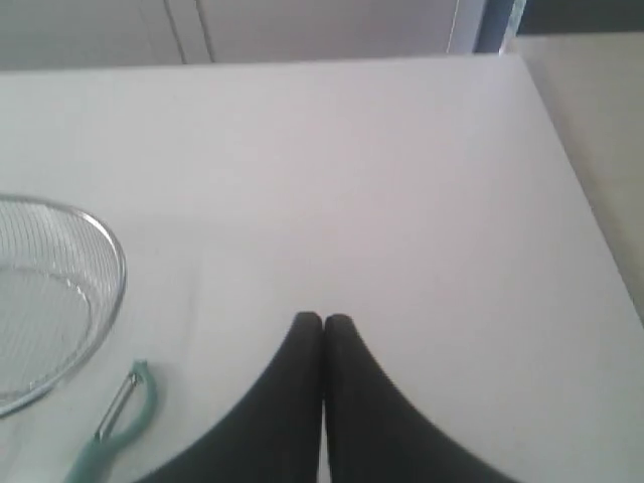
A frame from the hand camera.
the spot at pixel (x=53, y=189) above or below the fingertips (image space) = above
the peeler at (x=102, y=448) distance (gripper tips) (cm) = 32.6
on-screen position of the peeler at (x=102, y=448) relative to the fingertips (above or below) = below
